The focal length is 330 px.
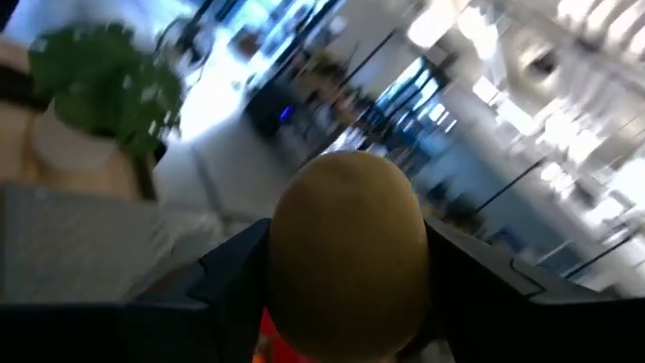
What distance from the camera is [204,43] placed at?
3229 millimetres

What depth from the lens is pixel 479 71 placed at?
3442 mm

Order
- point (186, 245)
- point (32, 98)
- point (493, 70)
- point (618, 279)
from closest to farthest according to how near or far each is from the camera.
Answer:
1. point (186, 245)
2. point (32, 98)
3. point (618, 279)
4. point (493, 70)

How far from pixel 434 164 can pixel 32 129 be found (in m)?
3.447

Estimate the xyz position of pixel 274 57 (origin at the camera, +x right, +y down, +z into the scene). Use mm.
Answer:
(-515, -1361, 3665)

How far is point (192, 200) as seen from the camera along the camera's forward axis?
1.993 m

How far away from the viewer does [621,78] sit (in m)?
2.559

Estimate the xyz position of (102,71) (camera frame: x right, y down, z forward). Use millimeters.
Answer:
(-253, -126, 376)

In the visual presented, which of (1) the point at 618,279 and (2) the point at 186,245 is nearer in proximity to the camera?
(2) the point at 186,245

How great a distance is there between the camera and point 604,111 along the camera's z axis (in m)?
2.932

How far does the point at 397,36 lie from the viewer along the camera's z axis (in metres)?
3.615

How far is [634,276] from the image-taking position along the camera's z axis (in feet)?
9.191

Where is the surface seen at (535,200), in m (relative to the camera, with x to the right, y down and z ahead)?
(2.084, 0.197, 3.157)

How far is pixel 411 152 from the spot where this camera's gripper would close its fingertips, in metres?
3.613

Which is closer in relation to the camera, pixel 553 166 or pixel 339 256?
pixel 339 256

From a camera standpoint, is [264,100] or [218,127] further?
[264,100]

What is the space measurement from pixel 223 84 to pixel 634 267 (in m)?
4.239

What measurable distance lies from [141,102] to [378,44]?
3.638m

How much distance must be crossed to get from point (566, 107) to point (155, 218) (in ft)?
12.443

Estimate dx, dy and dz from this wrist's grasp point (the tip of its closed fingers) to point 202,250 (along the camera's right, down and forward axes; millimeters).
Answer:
(-105, 38, 152)

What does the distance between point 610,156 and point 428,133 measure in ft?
5.245

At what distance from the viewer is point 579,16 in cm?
222.6

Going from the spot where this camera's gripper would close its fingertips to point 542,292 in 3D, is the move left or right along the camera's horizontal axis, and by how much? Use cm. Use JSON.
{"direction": "right", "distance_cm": 3.0}

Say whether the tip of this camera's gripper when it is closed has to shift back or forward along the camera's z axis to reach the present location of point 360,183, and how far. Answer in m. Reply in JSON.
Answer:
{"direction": "back", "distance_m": 0.020}

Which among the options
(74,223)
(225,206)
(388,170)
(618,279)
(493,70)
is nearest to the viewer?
(388,170)

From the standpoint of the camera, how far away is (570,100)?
3.072m

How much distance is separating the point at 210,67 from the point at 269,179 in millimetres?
1483
